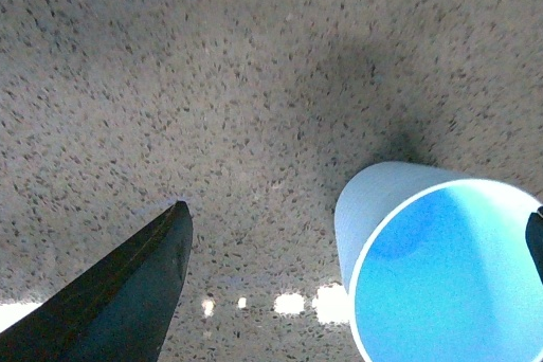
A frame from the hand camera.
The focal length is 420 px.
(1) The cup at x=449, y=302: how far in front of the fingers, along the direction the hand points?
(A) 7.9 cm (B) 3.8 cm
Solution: (B) 3.8 cm
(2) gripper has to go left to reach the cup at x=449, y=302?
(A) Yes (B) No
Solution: (B) No
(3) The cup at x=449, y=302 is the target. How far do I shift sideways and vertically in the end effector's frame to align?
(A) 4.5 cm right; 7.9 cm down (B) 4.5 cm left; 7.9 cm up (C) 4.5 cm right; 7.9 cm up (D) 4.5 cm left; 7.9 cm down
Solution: (A) 4.5 cm right; 7.9 cm down
